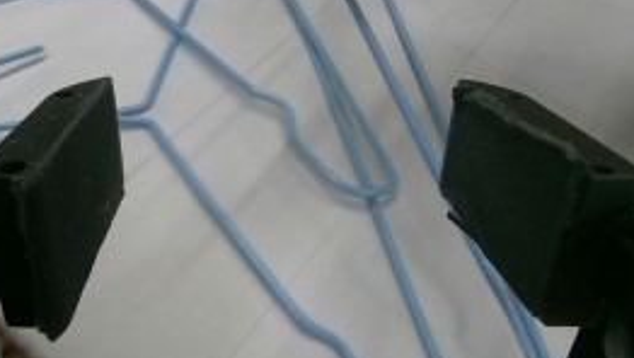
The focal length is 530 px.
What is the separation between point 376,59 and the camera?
32.0 cm

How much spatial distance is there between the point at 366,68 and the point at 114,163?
0.229 metres

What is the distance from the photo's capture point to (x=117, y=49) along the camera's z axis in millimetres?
289

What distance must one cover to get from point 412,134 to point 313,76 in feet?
0.212

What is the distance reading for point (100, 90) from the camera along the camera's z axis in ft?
0.317

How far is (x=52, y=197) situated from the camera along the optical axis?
7.5 centimetres

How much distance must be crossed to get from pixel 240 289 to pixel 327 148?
0.293ft

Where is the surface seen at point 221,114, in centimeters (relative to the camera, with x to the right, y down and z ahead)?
(-5.1, -3.4, 27.6)

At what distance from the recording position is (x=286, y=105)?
0.941ft

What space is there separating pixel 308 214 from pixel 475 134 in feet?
0.506

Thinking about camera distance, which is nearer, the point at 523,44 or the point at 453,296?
the point at 453,296

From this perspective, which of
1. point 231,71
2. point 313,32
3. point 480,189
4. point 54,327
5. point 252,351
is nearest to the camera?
point 54,327

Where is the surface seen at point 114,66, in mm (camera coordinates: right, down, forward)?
(-114, -63, 282)

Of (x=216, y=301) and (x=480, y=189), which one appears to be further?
(x=216, y=301)

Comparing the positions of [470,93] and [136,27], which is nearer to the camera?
[470,93]

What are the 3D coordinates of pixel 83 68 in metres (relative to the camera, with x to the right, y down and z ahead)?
(-0.130, -0.061, 0.277)

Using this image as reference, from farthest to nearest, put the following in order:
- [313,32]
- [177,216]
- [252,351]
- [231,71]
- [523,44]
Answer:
[523,44]
[313,32]
[231,71]
[177,216]
[252,351]

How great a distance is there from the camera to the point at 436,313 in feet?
0.778

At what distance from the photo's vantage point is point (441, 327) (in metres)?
0.234

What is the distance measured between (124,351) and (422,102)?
20.4 cm

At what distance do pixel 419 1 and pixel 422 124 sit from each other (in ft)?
0.353

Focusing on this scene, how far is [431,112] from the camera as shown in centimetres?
30.3

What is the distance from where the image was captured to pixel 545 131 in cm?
9.0
